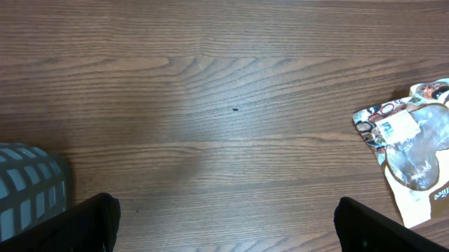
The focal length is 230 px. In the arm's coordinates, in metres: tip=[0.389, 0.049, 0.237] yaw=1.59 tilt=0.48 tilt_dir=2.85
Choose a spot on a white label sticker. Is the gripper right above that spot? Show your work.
White label sticker: at (398, 127)
Where the gripper would land: (199, 148)
Gap right in the picture ≈ 0.305 m
Gap up in the picture ≈ 0.036 m
Picture right, in the arm's axes = (cos(yaw), sin(yaw)) = (cos(1.59), sin(1.59)) = (-0.019, 1.000)
Picture up, in the arm's axes = (-sin(yaw), cos(yaw)) = (-1.000, -0.019)
Move = gap right * picture right + gap up * picture up = 0.305 * (-0.019, 1.000) + 0.036 * (-1.000, -0.019) = (-0.042, 0.304) m
Goal = tip + move = (0.389, 0.049) + (-0.042, 0.304) = (0.347, 0.353) m
Distance to move = sqrt((-0.042)^2 + 0.304^2) = 0.307 m
Lined up (within 0.02 m)? 0.307 >= 0.02, so no
